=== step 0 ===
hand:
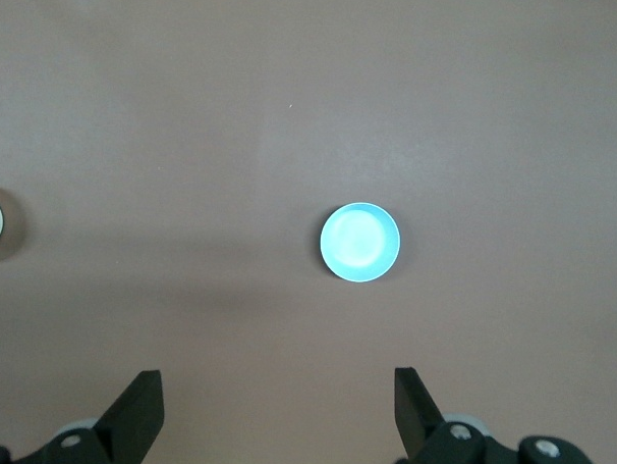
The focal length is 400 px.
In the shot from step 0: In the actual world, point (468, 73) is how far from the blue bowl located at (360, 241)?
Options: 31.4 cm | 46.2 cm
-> 31.4 cm
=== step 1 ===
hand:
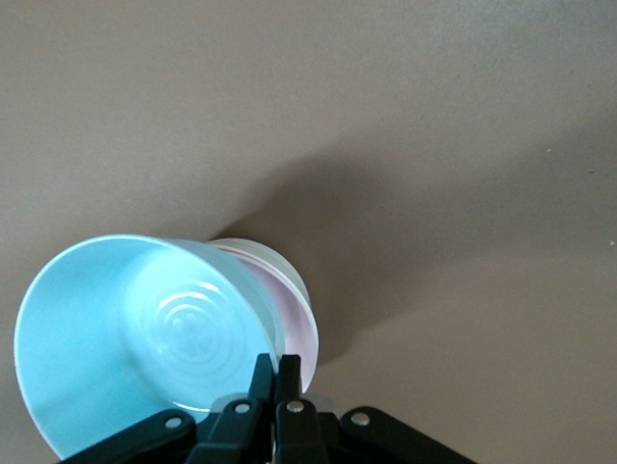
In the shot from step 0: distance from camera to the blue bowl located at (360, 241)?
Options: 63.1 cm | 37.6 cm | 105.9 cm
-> 63.1 cm
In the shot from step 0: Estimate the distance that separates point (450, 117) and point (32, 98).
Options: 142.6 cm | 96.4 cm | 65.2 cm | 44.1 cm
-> 65.2 cm
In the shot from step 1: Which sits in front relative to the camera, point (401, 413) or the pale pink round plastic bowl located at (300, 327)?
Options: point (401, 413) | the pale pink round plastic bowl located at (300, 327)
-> the pale pink round plastic bowl located at (300, 327)
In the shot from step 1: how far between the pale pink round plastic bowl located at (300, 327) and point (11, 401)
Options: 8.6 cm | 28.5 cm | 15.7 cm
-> 28.5 cm
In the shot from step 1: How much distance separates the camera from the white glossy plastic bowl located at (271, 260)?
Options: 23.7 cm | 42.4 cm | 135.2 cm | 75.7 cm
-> 23.7 cm
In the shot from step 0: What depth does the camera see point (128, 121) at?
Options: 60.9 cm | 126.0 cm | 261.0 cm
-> 60.9 cm
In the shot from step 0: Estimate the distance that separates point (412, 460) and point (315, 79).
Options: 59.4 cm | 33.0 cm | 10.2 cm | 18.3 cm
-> 59.4 cm
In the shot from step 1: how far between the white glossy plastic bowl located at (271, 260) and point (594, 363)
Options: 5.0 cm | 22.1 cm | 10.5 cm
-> 22.1 cm
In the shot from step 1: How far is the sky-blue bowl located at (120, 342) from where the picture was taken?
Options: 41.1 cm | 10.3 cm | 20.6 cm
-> 20.6 cm
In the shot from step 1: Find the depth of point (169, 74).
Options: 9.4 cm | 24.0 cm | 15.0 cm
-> 24.0 cm
